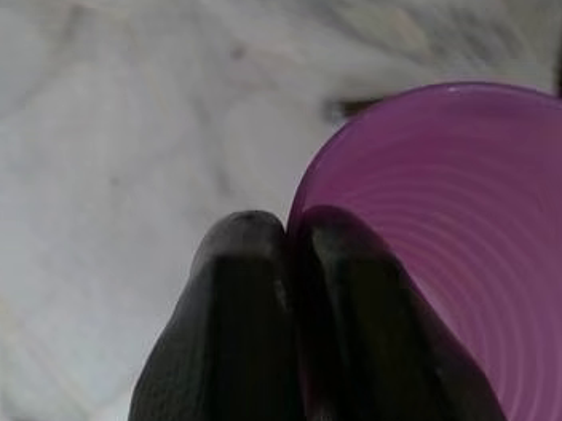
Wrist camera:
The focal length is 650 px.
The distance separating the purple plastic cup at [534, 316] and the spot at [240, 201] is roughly 0.587 m.
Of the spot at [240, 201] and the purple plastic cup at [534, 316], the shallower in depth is the purple plastic cup at [534, 316].
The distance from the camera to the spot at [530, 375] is 0.136 m.
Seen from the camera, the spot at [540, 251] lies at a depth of 0.135 m.
